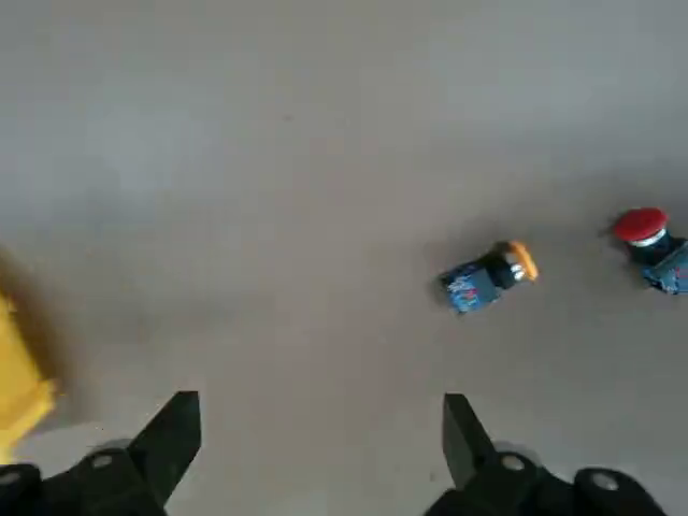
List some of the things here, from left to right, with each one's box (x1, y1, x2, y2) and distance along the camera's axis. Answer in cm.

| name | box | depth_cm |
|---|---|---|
| yellow plastic object | [0, 296, 55, 464] | 39.1 |
| small bottle with orange cap | [440, 241, 539, 313] | 36.5 |
| yellow plastic object | [508, 241, 539, 281] | 35.9 |
| small bottle with red cap | [613, 207, 688, 293] | 36.7 |

